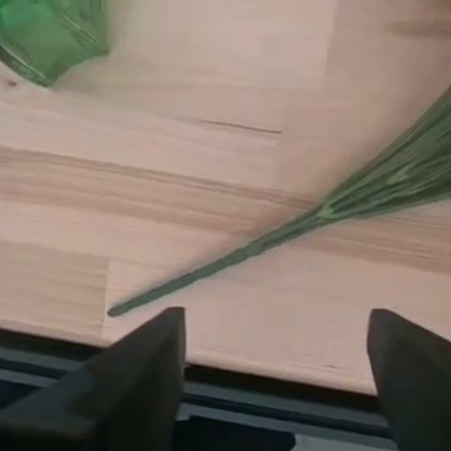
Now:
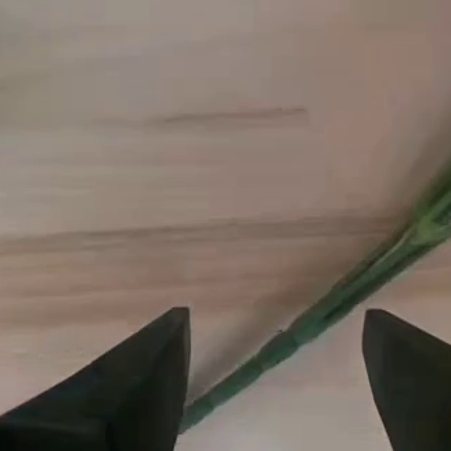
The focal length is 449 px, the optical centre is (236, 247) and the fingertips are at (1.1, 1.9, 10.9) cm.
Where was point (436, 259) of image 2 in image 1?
[333, 231]
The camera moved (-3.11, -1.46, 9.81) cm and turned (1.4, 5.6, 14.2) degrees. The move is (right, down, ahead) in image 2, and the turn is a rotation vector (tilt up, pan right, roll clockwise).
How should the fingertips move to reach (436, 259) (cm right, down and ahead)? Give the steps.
Same point in image 1: (333, 231)
Lens distortion: small
Corrected for the turn = (333, 231) rotated by (-1.4, -5.6, -14.2) degrees = (283, 224)
Shift in x = 283 - 436 = -153 px
Pixels from centre = 283 - 236 = 47 px
Depth = (focal length * move right - pixels from centre * move ahead) / shift = (449 * (-3.11) - 47 * 9.81) / (-153) = (-1396.39 - 461.07) / (-153) = -1857.46 / (-153) = 12.1 cm
Right of the camera = (x - centre x) * depth / focal length = (436 - 236) * 12.1 / 449 = 5.4 cm
Down from the camera = (y - centre y) * depth / focal length = (259 - 247) * 12.1 / 449 = 0.3 cm
From the fingertips = (right, down, depth) - fingertips = (5.4, 0.3, 12.1) - (1.1, 1.9, 10.9) = (4.3, -1.6, 1.2) cm
Is that point where the fingertips would close? no
